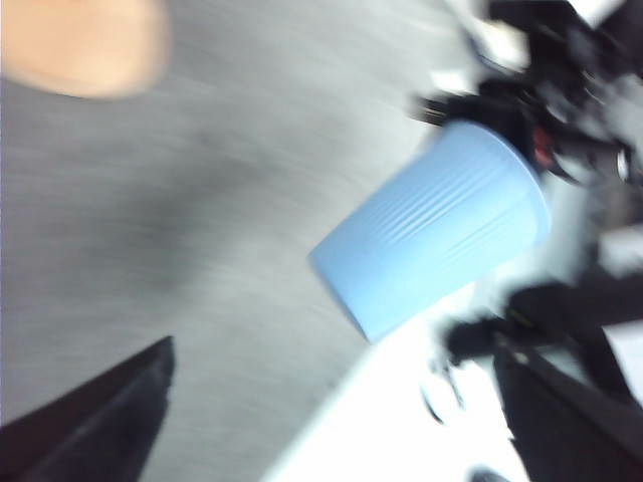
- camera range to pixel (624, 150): 28.0 cm
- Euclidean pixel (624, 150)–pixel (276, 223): 26.8 cm
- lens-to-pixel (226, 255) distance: 35.7 cm
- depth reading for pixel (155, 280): 30.4 cm
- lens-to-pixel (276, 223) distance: 41.3 cm
